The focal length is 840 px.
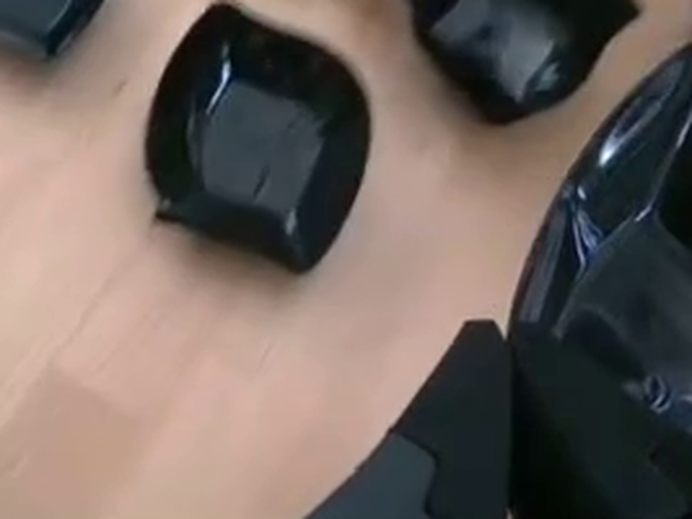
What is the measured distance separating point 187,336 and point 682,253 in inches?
9.23

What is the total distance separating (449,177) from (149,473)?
0.18 meters

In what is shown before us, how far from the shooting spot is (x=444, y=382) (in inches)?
3.29

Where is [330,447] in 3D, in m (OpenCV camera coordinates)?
(-0.005, 0.073, 0.331)

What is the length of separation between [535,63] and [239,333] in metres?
0.19

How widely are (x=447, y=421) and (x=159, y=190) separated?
0.29 metres

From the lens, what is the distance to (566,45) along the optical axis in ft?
1.33

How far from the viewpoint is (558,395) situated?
0.264 feet

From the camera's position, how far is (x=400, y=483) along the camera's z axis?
65 millimetres

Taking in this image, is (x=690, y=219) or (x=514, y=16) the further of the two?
(x=514, y=16)

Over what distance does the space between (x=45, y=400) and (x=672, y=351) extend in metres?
0.25

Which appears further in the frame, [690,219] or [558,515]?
[690,219]

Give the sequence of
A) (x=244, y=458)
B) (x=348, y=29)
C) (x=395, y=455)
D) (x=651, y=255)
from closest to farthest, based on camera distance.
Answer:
(x=395, y=455), (x=651, y=255), (x=244, y=458), (x=348, y=29)

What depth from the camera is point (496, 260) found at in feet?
1.22

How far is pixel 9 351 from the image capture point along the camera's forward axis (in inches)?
12.81

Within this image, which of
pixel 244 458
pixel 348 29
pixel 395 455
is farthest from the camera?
pixel 348 29

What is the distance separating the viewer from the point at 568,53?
40.2 cm

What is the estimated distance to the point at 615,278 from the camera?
13.1 centimetres

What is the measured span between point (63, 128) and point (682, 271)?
28.9 cm

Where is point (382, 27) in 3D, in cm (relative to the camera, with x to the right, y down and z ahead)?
(1.9, -11.4, 41.1)

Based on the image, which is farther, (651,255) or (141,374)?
(141,374)

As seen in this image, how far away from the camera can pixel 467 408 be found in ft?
0.26

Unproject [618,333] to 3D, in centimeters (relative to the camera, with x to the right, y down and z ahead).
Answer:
(4.3, 1.2, 13.0)
